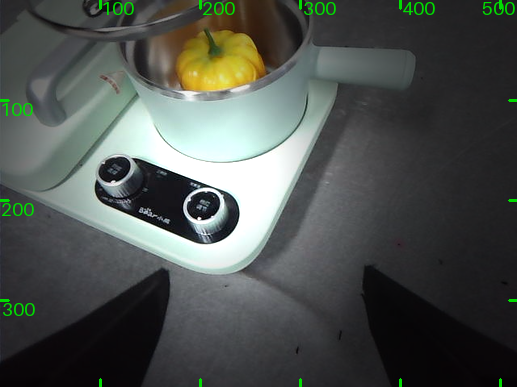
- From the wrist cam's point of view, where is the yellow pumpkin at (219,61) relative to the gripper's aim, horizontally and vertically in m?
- 0.040 metres to the left, then 0.063 metres up
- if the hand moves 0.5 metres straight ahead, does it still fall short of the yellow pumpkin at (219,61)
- No
